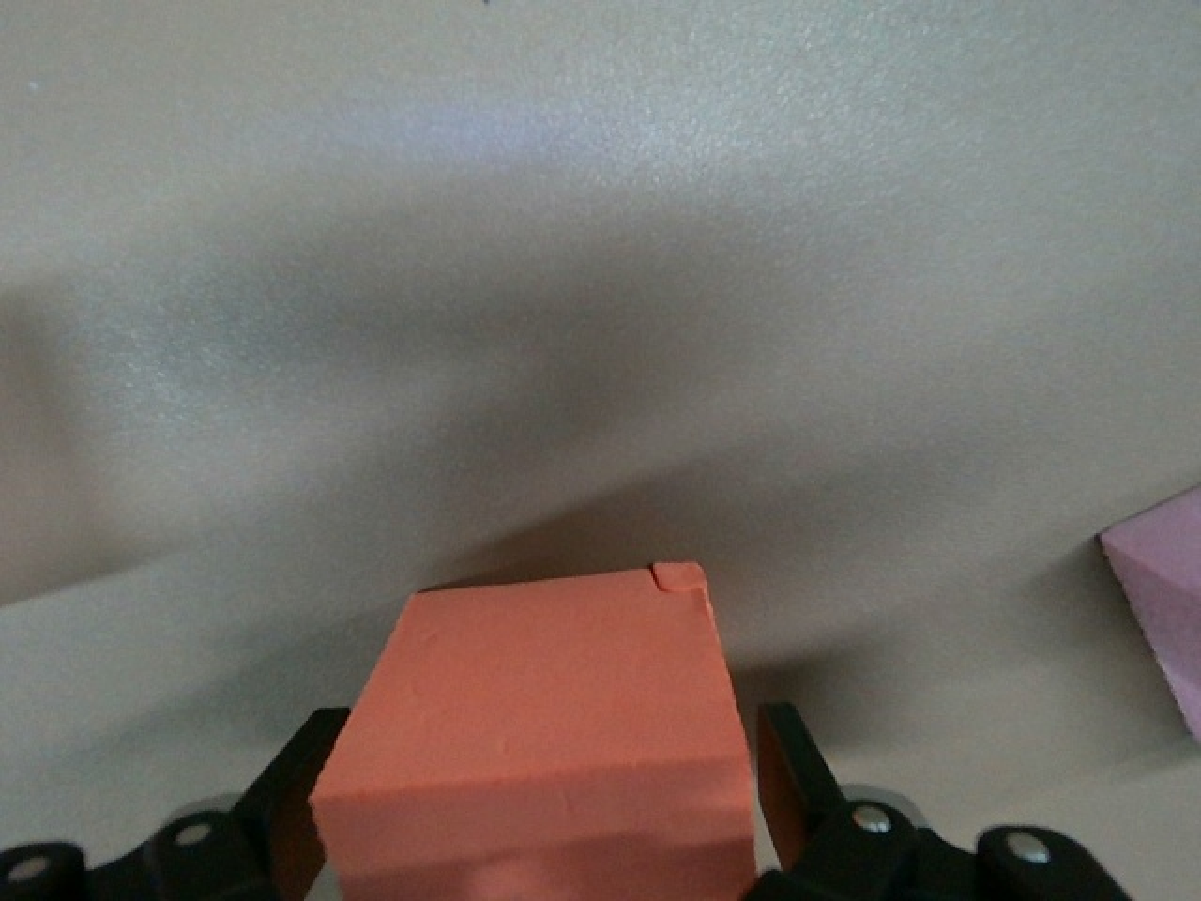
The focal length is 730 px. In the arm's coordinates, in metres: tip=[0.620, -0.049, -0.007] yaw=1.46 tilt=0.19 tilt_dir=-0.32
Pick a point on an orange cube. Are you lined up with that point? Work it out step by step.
Orange cube: at (535, 725)
Spot straight below the gripper: (556, 717)
Offset right in the picture ≈ 0.002 m
Offset up in the picture ≈ 0.035 m
Picture right, in the arm's axes = (cos(yaw), sin(yaw)) = (cos(1.46), sin(1.46)) = (0.111, 0.994)
Picture up, in the arm's axes = (-sin(yaw), cos(yaw)) = (-0.994, 0.111)
Move = offset right · picture right + offset up · picture up = 0.002 · (0.111, 0.994) + 0.035 · (-0.994, 0.111) = (-0.035, 0.006) m
Target = tip + move = (0.620, -0.049) + (-0.035, 0.006) = (0.585, -0.043) m
Distance to move = √((-0.035)² + 0.006²) = 0.036 m
Lined up (within 0.02 m)? 0.036 ≥ 0.02, so no
